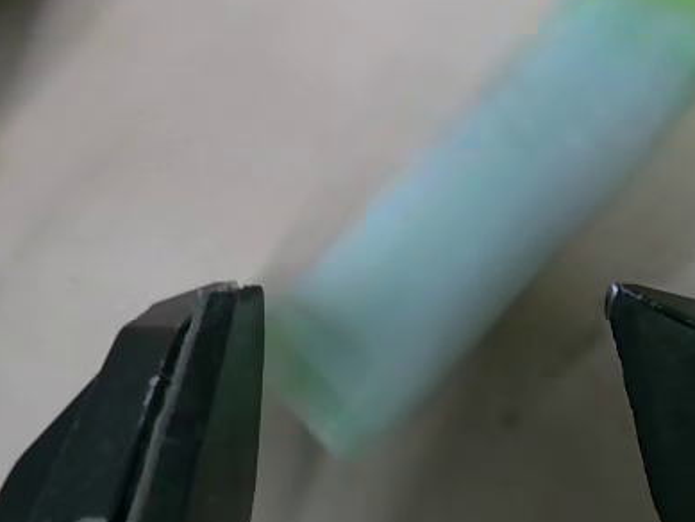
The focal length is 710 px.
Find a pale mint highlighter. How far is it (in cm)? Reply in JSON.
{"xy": [372, 324], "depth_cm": 8.9}
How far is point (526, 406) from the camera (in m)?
0.10
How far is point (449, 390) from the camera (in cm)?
9.8
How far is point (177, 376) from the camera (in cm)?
6.8
